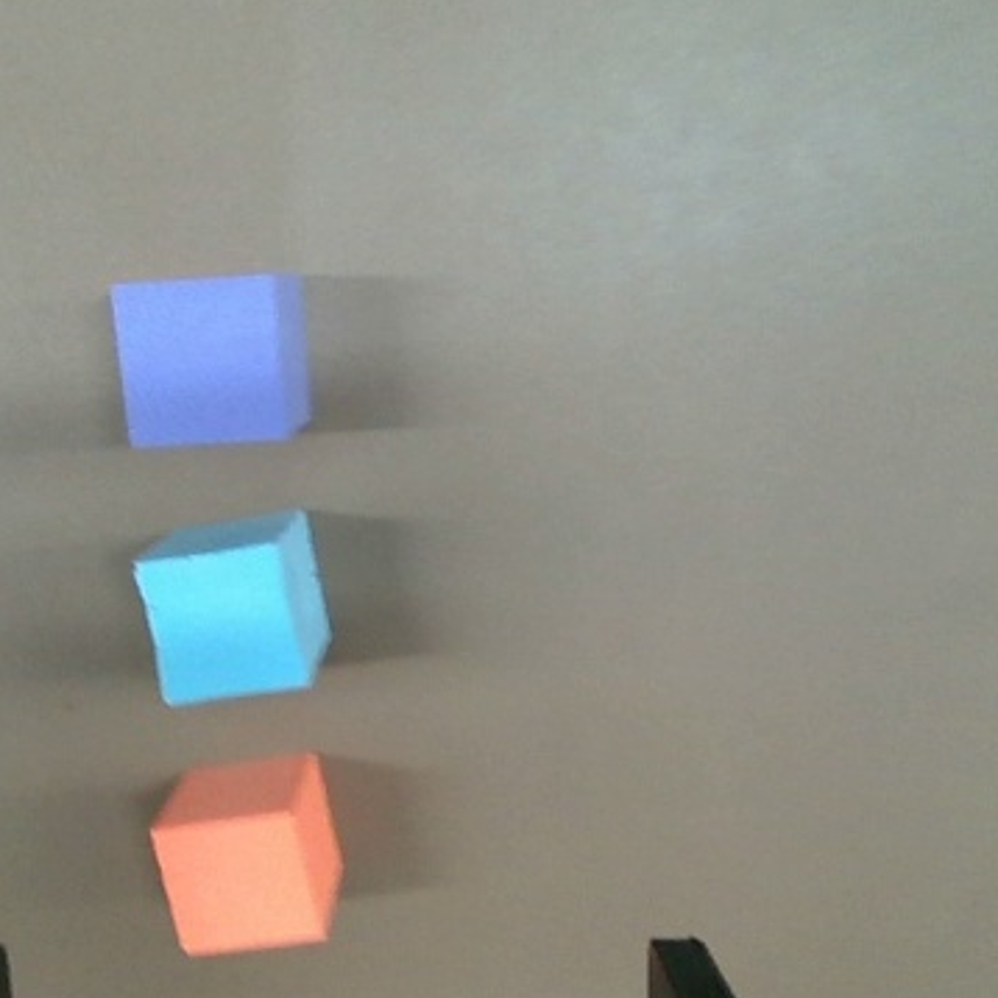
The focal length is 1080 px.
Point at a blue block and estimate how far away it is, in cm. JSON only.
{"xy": [232, 589], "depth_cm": 41.6}
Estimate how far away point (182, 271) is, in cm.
44.6
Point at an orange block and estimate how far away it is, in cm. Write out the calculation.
Position in the image: (243, 829)
Edge pixels: (236, 764), (259, 950)
Size in the image = √((259 - 236)² + (950 - 764)²) = 187 px
Actual size ≈ 8.1 cm
Distance from the camera = focal length × actual size / size in the image = 1080 × 8.1 / 187 = 46.8 cm
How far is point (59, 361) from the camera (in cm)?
45.9
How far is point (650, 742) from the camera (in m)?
0.49
